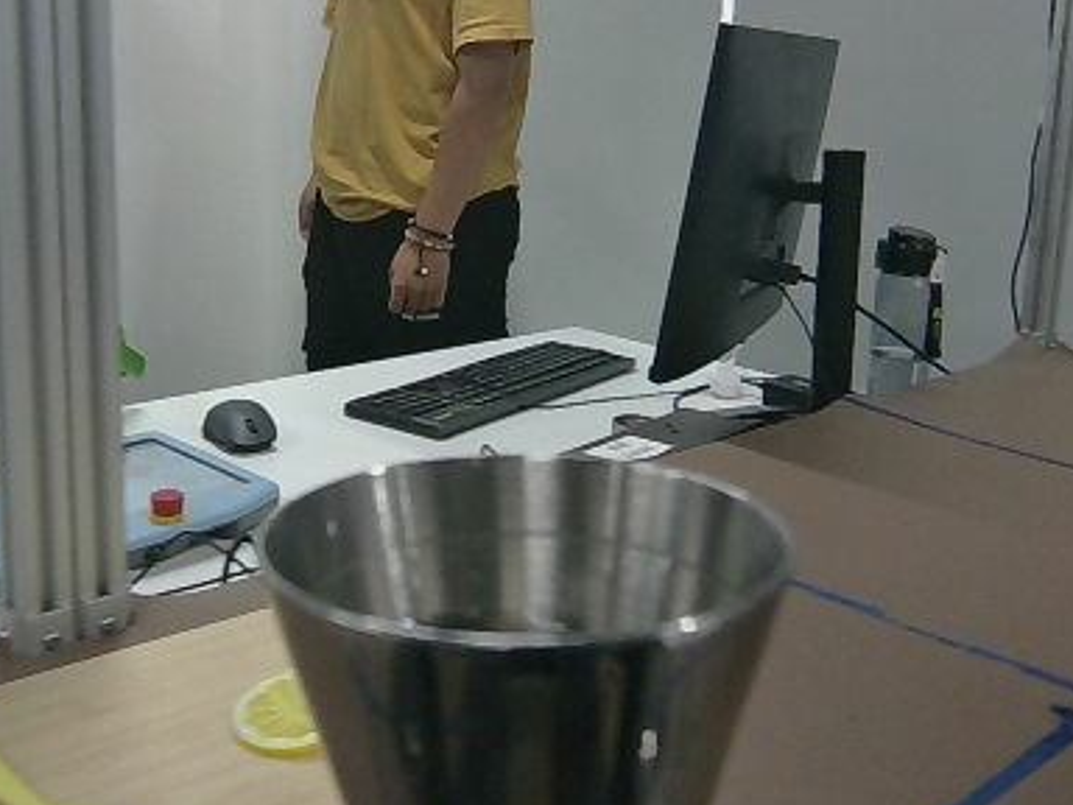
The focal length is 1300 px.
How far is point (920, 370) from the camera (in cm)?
146.1
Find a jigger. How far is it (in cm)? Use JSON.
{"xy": [604, 663], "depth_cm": 16.5}
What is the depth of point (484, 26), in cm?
186.4
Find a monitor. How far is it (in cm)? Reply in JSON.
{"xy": [761, 127], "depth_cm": 120.8}
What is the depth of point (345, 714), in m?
0.18
